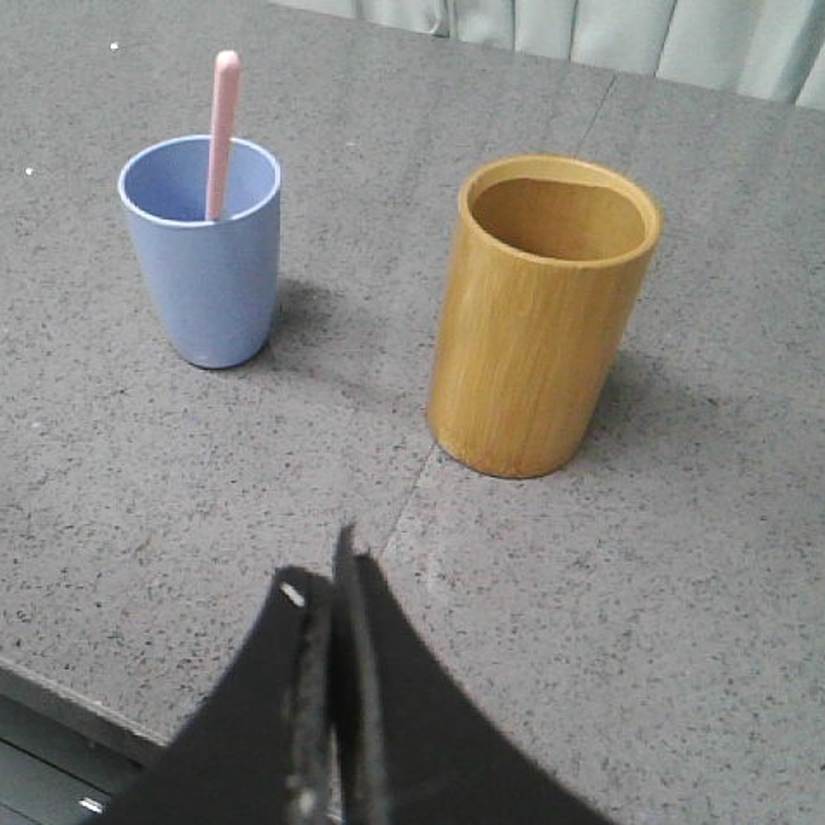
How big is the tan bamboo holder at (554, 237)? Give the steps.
True size ≈ 14.8 cm
Edges: (475, 467), (577, 162)
Size in pixels = √((577 − 475)² + (467 − 162)²) = 322 px
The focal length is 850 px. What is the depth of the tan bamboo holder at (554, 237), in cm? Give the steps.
Depth = focal length × true size / size in pixels = 850 × 14.8 / 322 = 39.1 cm
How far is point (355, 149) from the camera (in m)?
0.63
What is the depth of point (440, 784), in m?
0.07
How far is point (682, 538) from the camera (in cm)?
39.4
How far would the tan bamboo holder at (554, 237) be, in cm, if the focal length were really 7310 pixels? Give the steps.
Depth = focal length × true size / size in pixels = 7310 × 14.8 / 322 = 336.0 cm
